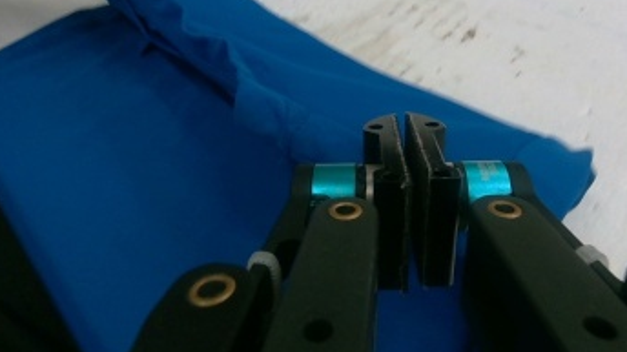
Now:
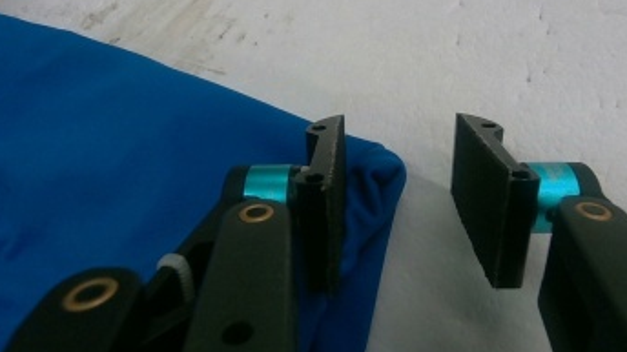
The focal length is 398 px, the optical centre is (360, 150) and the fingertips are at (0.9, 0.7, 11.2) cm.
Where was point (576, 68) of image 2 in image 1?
out of view
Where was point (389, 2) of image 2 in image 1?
[536, 93]
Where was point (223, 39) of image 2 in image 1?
[404, 75]
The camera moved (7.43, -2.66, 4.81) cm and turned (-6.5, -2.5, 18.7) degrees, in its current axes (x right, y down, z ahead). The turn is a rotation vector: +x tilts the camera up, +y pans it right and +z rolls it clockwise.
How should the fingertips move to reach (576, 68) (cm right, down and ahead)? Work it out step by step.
Match in image 1: out of view, so can't triangulate
Depth by eye ≈ 12.0 cm
Right of the camera = (x − centre x) × depth / focal length = (576 − 360) × 12.0 / 398 = 6.5 cm
Down from the camera = (y − centre y) × depth / focal length = (68 − 150) × 12.0 / 398 = -2.5 cm
From the fingertips = (right, down, depth) − fingertips = (6.5, -2.5, 12.0) − (0.9, 0.7, 11.2) = (5.6, -3.2, 0.8) cm
If I closed now, would that point be between the fingertips? no
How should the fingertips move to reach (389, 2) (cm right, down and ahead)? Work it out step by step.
Match in image 1: (536, 93)
Lens distortion: small
Without the rotation = (536, 93) rotated by (6.5, 2.5, -18.7) degrees = (526, -15)
Shift in x = 526 − 389 = 137 px
Pixels from centre = 526 − 360 = 166 px
Depth = (focal length × move right − pixels from centre × move ahead) / shift = (398 × 7.43 − 166 × 4.81) / 137 = (2957.14 − 798.46) / 137 = 2158.68 / 137 = 15.8 cm
Right of the camera = (x − centre x) × depth / focal length = (389 − 360) × 15.8 / 398 = 1.2 cm
Down from the camera = (y − centre y) × depth / focal length = (2 − 150) × 15.8 / 398 = -5.9 cm
From the fingertips = (right, down, depth) − fingertips = (1.2, -5.9, 15.8) − (0.9, 0.7, 11.2) = (0.3, -6.6, 4.6) cm
If I closed now, would that point be between the fingertips? no
